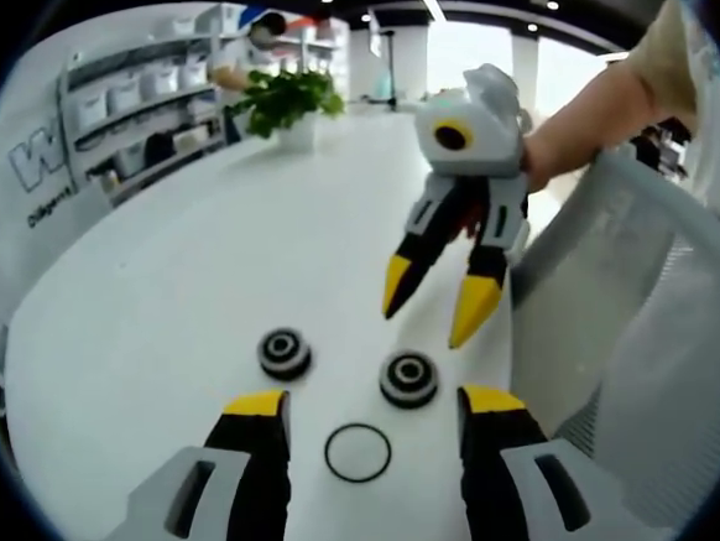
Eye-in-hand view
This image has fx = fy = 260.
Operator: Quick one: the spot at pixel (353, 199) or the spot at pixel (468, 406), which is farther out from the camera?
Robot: spot at pixel (353, 199)
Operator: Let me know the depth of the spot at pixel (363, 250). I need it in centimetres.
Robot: 32.0
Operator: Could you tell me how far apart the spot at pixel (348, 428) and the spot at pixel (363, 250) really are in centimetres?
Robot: 20.9
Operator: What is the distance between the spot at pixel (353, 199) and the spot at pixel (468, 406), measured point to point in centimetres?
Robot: 39.3
